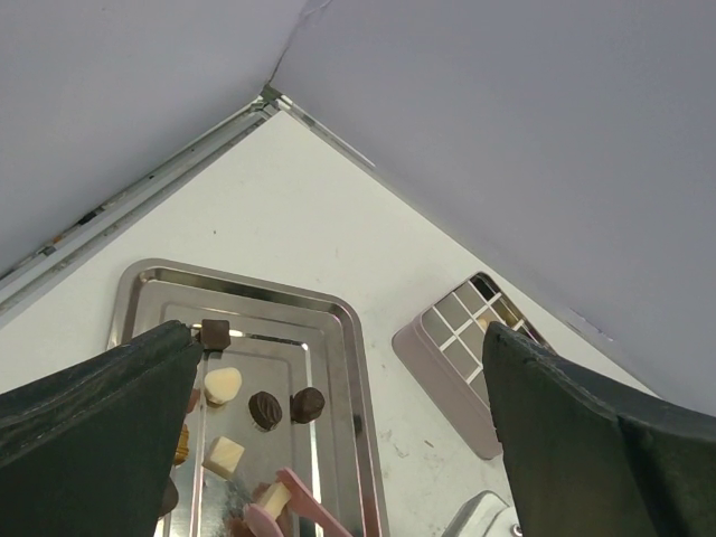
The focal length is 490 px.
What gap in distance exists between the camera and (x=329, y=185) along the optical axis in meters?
0.70

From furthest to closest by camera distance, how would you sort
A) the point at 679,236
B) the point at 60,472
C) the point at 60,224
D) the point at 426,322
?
the point at 679,236, the point at 426,322, the point at 60,224, the point at 60,472

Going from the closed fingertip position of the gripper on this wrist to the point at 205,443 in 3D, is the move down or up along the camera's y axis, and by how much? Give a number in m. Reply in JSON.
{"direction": "down", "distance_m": 0.131}

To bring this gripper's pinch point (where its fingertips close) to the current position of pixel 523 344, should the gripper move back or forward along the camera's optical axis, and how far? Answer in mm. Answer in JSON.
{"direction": "back", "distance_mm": 31}

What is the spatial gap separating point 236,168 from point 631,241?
0.58 meters

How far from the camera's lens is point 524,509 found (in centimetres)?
11.2

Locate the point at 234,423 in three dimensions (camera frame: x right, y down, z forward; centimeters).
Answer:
(-11.1, 13.9, 43.1)

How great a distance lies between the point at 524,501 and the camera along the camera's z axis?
0.11m

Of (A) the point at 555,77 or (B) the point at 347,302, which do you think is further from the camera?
(A) the point at 555,77

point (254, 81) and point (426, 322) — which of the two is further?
point (254, 81)

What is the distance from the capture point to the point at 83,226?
1.671 feet

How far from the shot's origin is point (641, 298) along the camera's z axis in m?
0.77

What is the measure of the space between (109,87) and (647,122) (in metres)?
0.62

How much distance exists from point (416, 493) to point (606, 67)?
0.55 m

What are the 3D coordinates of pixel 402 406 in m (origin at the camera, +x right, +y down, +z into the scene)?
(0.049, 0.154, 0.537)

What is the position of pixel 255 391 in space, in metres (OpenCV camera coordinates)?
(-0.098, 0.117, 0.459)

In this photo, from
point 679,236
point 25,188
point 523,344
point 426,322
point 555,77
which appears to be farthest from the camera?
point 679,236

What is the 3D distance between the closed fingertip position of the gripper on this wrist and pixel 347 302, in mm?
438

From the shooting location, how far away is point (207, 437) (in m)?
0.41

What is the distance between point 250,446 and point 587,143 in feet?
1.89

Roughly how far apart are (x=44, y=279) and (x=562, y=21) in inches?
25.23

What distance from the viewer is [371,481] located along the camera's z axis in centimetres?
45.6

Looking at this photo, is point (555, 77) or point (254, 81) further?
point (254, 81)

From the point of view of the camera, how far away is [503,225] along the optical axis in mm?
783

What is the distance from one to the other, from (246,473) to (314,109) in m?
0.57

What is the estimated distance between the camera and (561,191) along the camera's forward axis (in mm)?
716

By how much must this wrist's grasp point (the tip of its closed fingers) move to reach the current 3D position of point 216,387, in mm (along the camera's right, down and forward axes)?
(-117, 86, 273)
